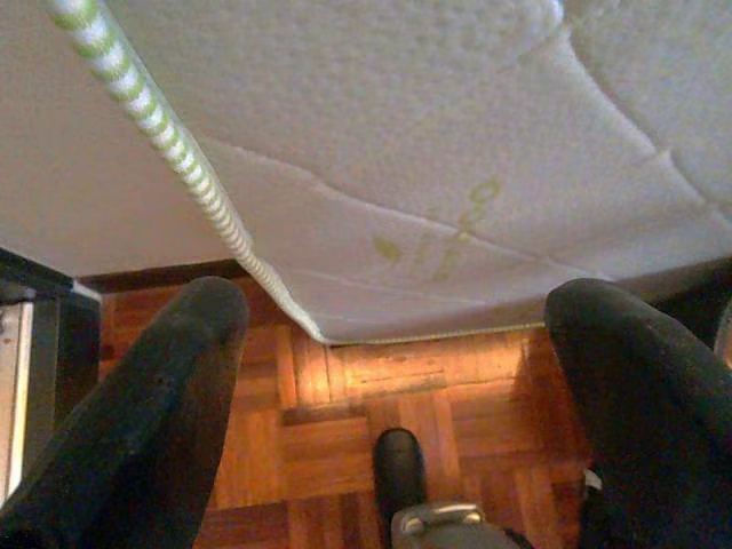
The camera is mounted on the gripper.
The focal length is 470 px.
Q1. Estimate depth: the parquet floor at x=379, y=388. Answer in a sentence.
A1. The parquet floor at x=379, y=388 lies at roughly 67.4 cm from the camera.

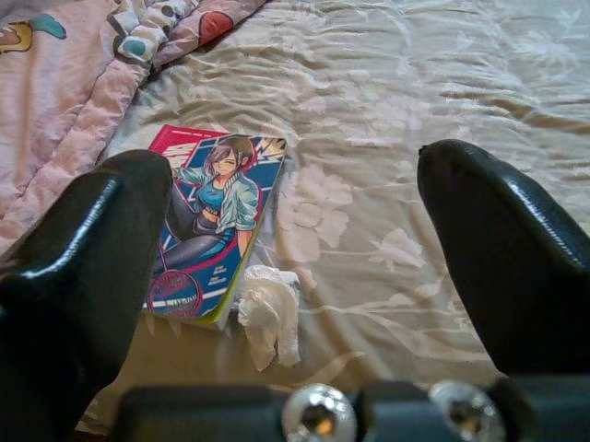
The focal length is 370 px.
Q2. Estimate depth: the crumpled white tissue at x=269, y=312. Answer in a sentence.
A2. The crumpled white tissue at x=269, y=312 lies at roughly 28.0 cm from the camera.

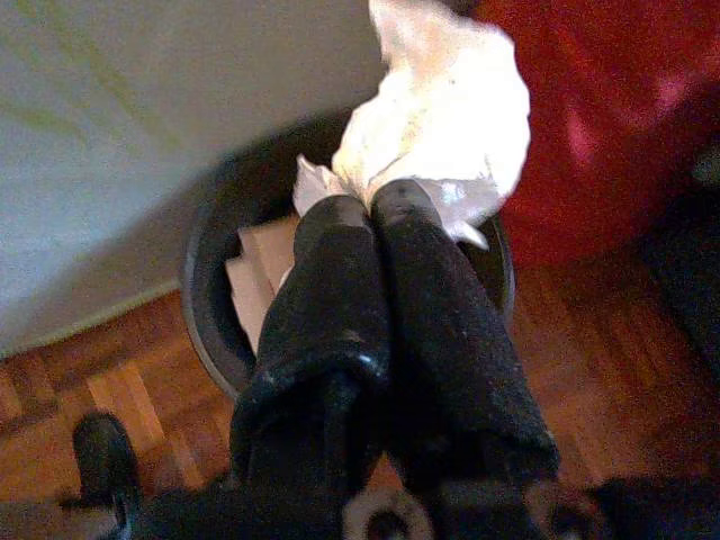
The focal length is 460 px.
Q3. Estimate depth: the round black bin at x=208, y=309. Answer in a sentence.
A3. The round black bin at x=208, y=309 lies at roughly 40.5 cm from the camera.

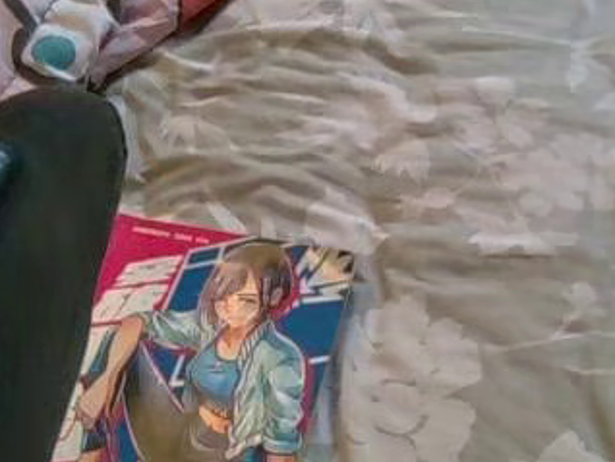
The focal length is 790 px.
Q4. Estimate depth: pixel x=380, y=408. Answer in a sentence.
A4. Pixel x=380, y=408 lies at roughly 37.8 cm from the camera.

